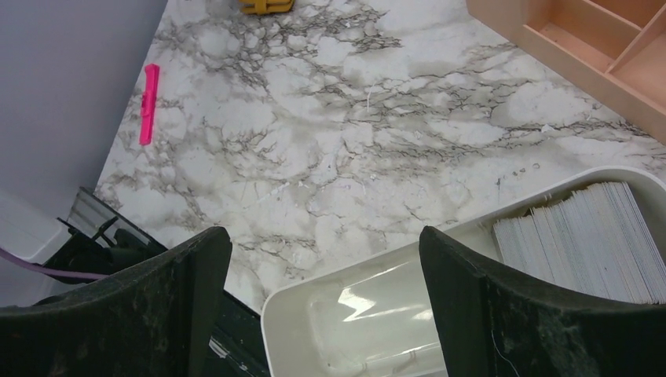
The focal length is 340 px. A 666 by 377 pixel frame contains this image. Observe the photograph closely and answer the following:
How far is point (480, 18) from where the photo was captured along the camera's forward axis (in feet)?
1.192

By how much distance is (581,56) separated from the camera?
0.997 ft

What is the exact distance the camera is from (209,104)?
56.3cm

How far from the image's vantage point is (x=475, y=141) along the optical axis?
34.7cm

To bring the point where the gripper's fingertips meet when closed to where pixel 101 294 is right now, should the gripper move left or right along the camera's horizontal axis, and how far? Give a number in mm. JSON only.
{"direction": "left", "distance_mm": 48}

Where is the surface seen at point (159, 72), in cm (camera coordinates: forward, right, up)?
(65.2, -33.8, 22.7)

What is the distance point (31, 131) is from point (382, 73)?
0.644m

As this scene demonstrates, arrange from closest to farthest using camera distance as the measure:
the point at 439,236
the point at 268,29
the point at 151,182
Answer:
the point at 439,236 < the point at 268,29 < the point at 151,182

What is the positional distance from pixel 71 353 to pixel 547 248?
0.281 metres

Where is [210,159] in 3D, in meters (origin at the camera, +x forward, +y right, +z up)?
(0.535, -0.195, 0.049)

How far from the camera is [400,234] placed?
0.367 m

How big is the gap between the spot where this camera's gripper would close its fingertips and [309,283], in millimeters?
211

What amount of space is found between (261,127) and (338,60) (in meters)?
0.145

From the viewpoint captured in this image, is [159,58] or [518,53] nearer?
[518,53]

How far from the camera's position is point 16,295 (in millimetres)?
673

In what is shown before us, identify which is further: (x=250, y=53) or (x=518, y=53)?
(x=250, y=53)

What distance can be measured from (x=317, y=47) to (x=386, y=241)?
0.935ft

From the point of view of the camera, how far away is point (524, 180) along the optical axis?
320mm

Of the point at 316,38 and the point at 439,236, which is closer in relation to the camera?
the point at 439,236

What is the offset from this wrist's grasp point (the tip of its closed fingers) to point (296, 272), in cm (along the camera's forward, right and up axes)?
(27.2, -4.2, -8.3)

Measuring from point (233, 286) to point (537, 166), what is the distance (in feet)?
1.283

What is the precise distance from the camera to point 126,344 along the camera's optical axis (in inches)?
3.00

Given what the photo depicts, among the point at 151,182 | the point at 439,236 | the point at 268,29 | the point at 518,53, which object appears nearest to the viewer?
the point at 439,236

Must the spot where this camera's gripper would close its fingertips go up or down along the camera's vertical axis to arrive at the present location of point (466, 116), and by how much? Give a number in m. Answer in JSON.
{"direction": "up", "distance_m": 0.096}

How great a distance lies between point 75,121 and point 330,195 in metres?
0.579

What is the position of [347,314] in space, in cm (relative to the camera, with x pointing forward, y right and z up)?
(37.1, 1.4, -13.5)

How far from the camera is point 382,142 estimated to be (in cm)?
39.8
